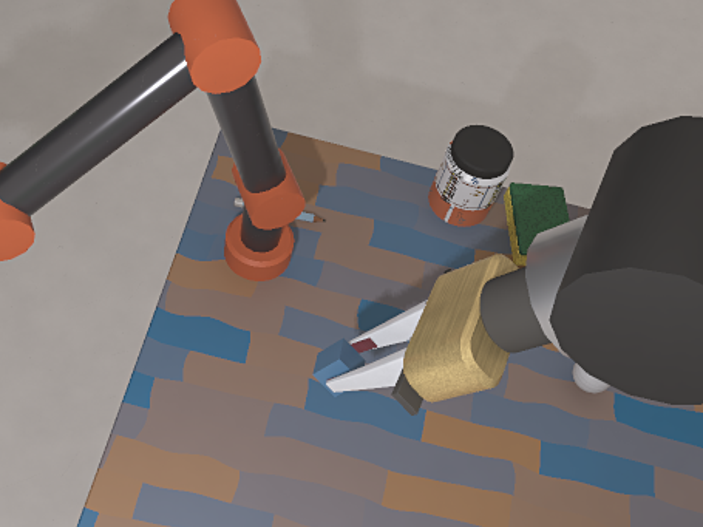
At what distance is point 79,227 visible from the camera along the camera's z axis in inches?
71.83

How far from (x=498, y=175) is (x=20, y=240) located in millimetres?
490

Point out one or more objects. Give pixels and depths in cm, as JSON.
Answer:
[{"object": "cube", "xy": [336, 362], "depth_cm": 64.6}, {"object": "jar", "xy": [470, 175], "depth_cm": 92.5}, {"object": "sponge", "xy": [532, 215], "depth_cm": 99.2}]

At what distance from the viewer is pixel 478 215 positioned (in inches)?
38.54

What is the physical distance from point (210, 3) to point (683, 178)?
1.151ft

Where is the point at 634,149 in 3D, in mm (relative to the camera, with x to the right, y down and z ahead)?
(155, -63, 494)

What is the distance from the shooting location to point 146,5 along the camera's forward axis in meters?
2.225

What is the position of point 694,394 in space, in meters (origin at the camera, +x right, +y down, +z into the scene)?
(0.180, 0.069, 0.472)

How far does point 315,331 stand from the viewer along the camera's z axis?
88.9 centimetres

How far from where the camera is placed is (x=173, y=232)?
1.861 metres

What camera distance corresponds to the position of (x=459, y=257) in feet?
3.196

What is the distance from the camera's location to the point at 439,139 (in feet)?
7.049

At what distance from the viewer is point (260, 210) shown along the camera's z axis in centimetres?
80.7
